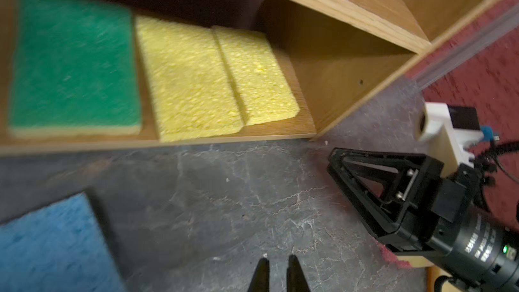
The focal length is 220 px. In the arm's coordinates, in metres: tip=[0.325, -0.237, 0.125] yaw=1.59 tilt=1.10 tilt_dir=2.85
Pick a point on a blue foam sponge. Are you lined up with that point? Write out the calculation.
Blue foam sponge: pixel (50, 289)
Going straight down, the gripper lands at: (205, 279)
Error right in the image ≈ -0.092 m
Error up in the image ≈ -0.005 m
Image right, in the arm's axes = (cos(yaw), sin(yaw)) = (cos(1.59), sin(1.59)) = (-0.019, 1.000)
Image up, in the arm's axes = (-sin(yaw), cos(yaw)) = (-1.000, -0.019)
Move = error right · image right + error up · image up = -0.092 · (-0.019, 1.000) + (-0.005) · (-1.000, -0.019) = (0.007, -0.092) m
Goal = tip + move = (0.325, -0.237) + (0.007, -0.092) = (0.332, -0.329) m
Distance to move = √(0.007² + (-0.092)²) = 0.092 m
Lined up (within 0.02 m)? 0.092 ≥ 0.02, so no
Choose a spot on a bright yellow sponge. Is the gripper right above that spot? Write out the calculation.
Bright yellow sponge: pixel (197, 110)
Going straight down, the gripper lands at: (205, 279)
Error right in the image ≈ -0.038 m
Error up in the image ≈ 0.125 m
Image right, in the arm's axes = (cos(yaw), sin(yaw)) = (cos(1.59), sin(1.59)) = (-0.019, 1.000)
Image up, in the arm's axes = (-sin(yaw), cos(yaw)) = (-1.000, -0.019)
Move = error right · image right + error up · image up = -0.038 · (-0.019, 1.000) + 0.125 · (-1.000, -0.019) = (-0.124, -0.040) m
Goal = tip + move = (0.325, -0.237) + (-0.124, -0.040) = (0.201, -0.277) m
Distance to move = √((-0.124)² + (-0.040)²) = 0.130 m
Lined up (within 0.02 m)? 0.130 ≥ 0.02, so no
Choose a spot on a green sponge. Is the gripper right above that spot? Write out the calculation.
Green sponge: pixel (74, 86)
Going straight down, the gripper lands at: (205, 279)
Error right in the image ≈ -0.120 m
Error up in the image ≈ 0.108 m
Image right, in the arm's axes = (cos(yaw), sin(yaw)) = (cos(1.59), sin(1.59)) = (-0.019, 1.000)
Image up, in the arm's axes = (-sin(yaw), cos(yaw)) = (-1.000, -0.019)
Move = error right · image right + error up · image up = -0.120 · (-0.019, 1.000) + 0.108 · (-1.000, -0.019) = (-0.106, -0.122) m
Goal = tip + move = (0.325, -0.237) + (-0.106, -0.122) = (0.219, -0.359) m
Distance to move = √((-0.106)² + (-0.122)²) = 0.162 m
Lined up (within 0.02 m)? 0.162 ≥ 0.02, so no
